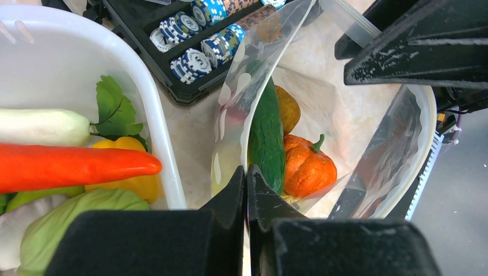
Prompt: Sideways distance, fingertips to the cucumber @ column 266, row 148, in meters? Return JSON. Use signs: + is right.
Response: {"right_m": 0.018}

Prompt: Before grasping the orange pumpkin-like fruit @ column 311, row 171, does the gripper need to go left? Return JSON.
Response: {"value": false}

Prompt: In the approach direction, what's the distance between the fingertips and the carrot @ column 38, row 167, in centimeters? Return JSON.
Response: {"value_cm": 1.8}

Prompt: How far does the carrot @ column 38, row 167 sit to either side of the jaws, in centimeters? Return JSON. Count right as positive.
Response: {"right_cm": -15.4}

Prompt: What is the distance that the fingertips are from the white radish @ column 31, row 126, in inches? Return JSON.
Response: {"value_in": 9.5}

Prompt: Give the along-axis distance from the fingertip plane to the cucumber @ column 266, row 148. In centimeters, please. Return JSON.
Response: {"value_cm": 6.9}

